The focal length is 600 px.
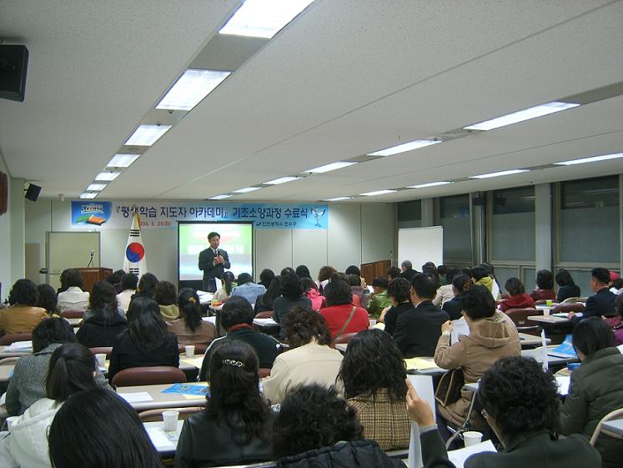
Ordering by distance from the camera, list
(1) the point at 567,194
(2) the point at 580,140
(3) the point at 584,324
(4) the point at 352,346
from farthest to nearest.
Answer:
(1) the point at 567,194
(2) the point at 580,140
(3) the point at 584,324
(4) the point at 352,346

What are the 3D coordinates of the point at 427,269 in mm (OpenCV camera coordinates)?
(1888, 571, 9805)

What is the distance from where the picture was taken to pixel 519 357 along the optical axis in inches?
88.6

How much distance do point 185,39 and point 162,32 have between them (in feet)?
0.49

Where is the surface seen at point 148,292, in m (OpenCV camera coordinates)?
(-2.02, 0.72, 7.46)

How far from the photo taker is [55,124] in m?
5.48

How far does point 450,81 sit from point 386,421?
2543 millimetres

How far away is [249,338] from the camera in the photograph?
410cm

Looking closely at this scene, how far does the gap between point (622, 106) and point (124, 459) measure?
5.07 m

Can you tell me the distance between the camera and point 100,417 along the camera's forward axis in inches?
45.8

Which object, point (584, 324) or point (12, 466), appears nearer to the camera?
point (12, 466)

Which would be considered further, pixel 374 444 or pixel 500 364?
pixel 500 364

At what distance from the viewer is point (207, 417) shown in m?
2.38

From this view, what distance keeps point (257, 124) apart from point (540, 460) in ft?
13.8

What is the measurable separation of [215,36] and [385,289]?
533 cm

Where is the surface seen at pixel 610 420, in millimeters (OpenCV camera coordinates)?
(1441, 895, 2896)

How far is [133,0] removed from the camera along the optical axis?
2.73 m

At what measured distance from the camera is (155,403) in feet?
11.1

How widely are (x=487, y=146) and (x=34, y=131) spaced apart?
4.86 m

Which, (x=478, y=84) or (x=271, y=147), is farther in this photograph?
(x=271, y=147)

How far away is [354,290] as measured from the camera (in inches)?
348

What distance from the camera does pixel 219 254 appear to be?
1125 centimetres

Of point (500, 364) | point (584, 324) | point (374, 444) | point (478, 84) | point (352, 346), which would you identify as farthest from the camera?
point (478, 84)
